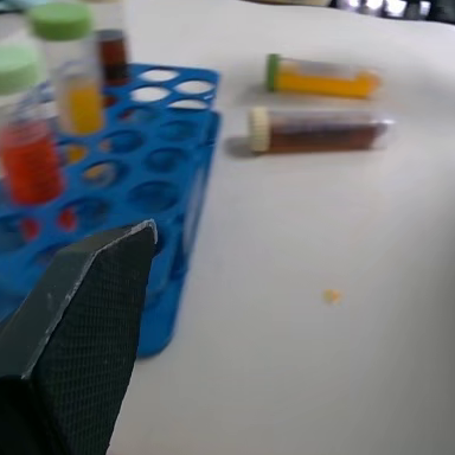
**Judging by the image, how wide do you think the green cap at (58, 21) is?**
1.2 in.

